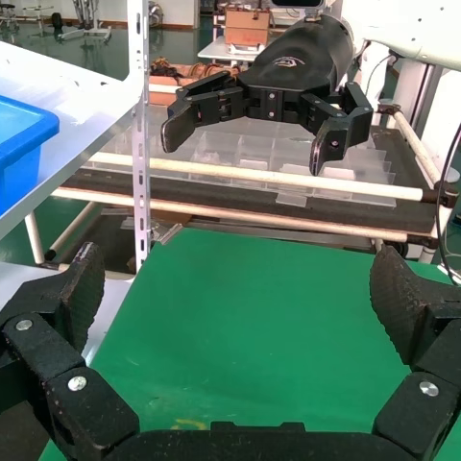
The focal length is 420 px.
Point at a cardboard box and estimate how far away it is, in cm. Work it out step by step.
Pixel: (245, 23)
Opposite edges: (225, 27), (268, 29)
Apparent size = √((268 − 225)² + (29 − 27)²) = 43 px
Actual size ≈ 30.6 cm
Distance from the camera = focal length × actual size / apparent size = 420 × 30.6 / 43 = 298.9 cm
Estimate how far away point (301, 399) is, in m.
0.527
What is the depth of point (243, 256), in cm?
78.2
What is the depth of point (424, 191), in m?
0.934
